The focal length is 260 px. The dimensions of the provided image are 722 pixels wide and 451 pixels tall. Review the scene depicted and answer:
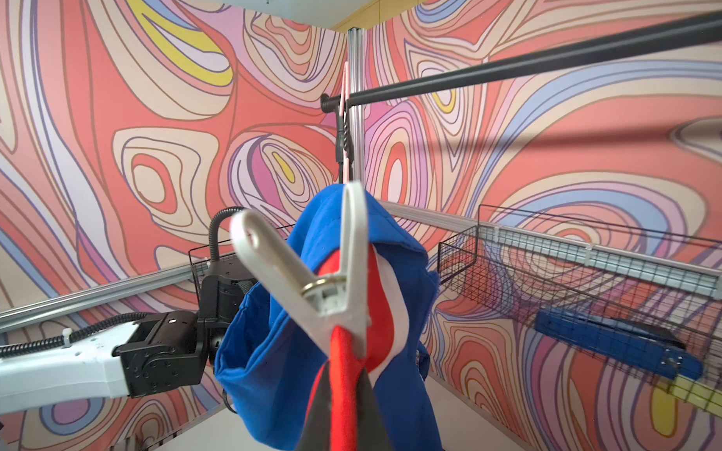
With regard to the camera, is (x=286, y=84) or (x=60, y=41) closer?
(x=60, y=41)

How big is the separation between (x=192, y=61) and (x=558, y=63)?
26.27 inches

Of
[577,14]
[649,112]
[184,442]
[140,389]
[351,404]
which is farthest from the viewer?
[184,442]

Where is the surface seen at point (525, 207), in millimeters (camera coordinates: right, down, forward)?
(344, -35, 571)

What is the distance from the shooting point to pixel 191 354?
11.29 inches

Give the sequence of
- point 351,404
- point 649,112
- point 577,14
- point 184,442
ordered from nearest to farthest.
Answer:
point 351,404
point 649,112
point 577,14
point 184,442

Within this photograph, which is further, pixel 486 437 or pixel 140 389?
pixel 486 437

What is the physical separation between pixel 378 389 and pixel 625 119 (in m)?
0.57

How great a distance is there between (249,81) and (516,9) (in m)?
0.59

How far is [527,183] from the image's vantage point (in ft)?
1.84

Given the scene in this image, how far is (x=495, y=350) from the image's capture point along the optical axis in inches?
26.64

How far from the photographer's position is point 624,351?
35.7cm

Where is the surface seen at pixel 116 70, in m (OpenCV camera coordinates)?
(-0.478, -0.283, 0.486)

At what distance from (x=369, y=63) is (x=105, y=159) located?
70.4 cm

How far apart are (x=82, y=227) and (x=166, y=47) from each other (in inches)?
15.19

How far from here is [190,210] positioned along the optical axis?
61.2cm

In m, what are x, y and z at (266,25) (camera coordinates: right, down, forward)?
(-0.239, -0.469, 0.645)

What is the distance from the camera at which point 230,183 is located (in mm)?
660

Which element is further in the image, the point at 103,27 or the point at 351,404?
the point at 103,27

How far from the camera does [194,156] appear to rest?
0.60m

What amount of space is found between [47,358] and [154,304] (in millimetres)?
398

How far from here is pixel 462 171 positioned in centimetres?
65.8

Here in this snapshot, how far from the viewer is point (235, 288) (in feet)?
0.94
